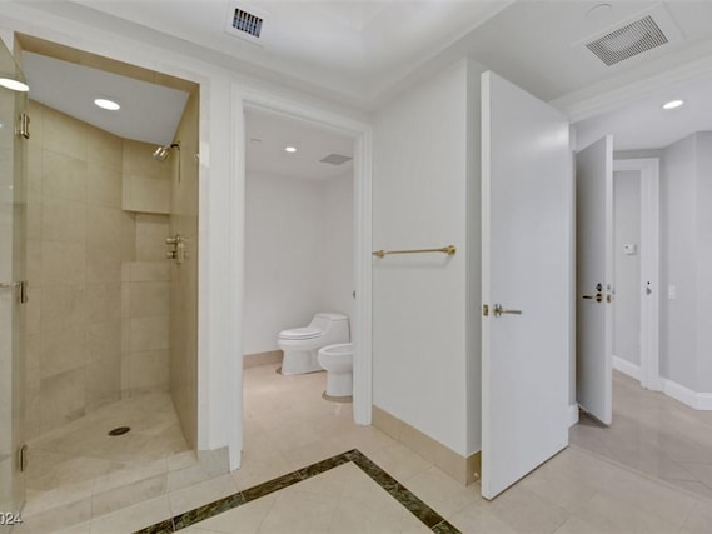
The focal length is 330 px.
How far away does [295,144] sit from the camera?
2.97m

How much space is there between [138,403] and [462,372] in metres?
2.56

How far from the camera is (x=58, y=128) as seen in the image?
2.26 meters

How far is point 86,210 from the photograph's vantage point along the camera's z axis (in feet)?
8.20

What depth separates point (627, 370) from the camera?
141 inches

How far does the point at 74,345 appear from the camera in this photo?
7.85 feet

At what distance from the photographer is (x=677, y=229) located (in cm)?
288

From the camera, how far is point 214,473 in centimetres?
175

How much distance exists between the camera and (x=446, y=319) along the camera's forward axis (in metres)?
1.83

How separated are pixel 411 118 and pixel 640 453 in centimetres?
247

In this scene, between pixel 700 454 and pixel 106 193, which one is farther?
pixel 106 193

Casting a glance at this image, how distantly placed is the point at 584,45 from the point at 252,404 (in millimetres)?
3178

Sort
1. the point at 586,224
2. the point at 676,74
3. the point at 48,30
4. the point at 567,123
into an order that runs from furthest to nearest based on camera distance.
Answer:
the point at 586,224 → the point at 567,123 → the point at 676,74 → the point at 48,30

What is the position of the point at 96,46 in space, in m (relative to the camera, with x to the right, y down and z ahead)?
(-1.19, -1.01, 1.50)

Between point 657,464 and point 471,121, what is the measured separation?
220cm

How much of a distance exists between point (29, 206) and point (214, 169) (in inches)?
55.5

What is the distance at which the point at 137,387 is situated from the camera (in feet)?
9.25

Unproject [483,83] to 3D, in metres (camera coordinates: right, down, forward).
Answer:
(0.61, -0.89, 1.60)

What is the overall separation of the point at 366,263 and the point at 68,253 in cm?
216

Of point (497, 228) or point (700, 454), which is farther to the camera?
point (700, 454)

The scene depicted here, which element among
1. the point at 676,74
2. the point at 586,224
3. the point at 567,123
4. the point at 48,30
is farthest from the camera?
the point at 586,224

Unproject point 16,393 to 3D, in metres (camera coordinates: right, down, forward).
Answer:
(-1.46, 0.54, 1.40)

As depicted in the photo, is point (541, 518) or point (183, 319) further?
point (183, 319)
